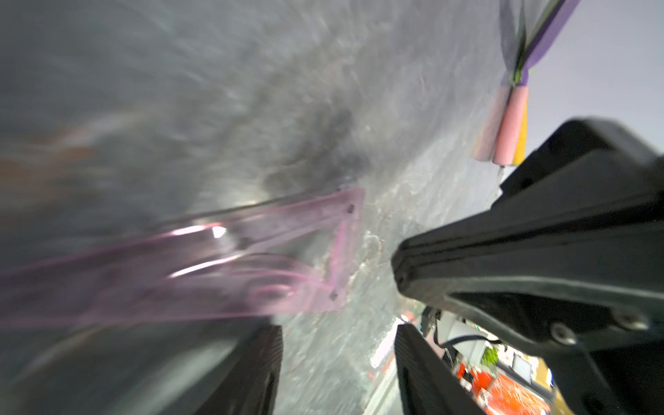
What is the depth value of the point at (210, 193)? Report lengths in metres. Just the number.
0.063

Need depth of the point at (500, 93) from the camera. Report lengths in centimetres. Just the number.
27.6

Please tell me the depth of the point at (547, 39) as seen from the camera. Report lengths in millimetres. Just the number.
281

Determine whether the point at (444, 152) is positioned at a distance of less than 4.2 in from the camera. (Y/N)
N.

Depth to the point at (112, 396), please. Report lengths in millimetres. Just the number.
59

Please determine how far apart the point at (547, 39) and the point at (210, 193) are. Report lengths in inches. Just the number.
16.1

